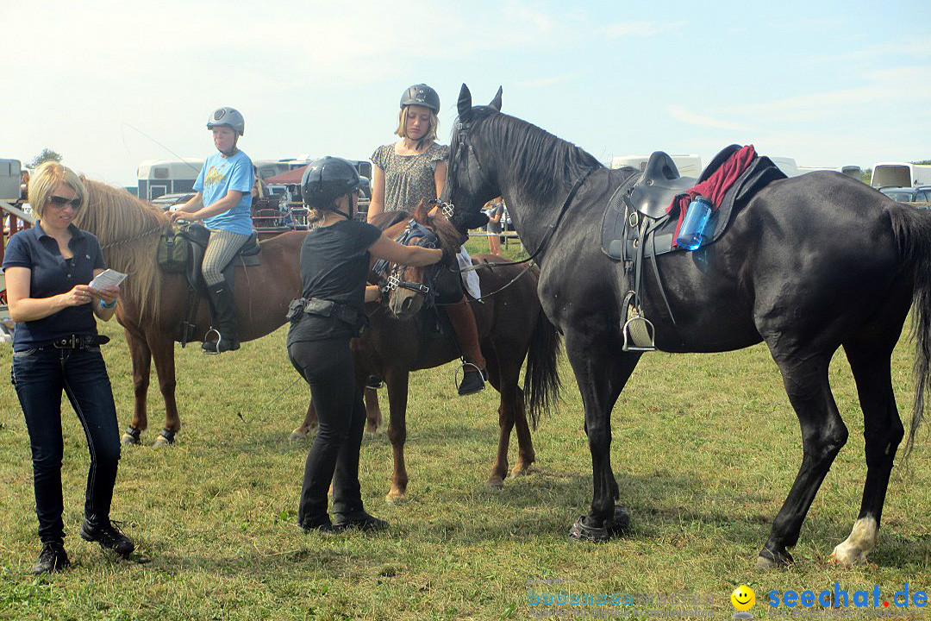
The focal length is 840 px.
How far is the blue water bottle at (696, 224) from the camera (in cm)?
427.3
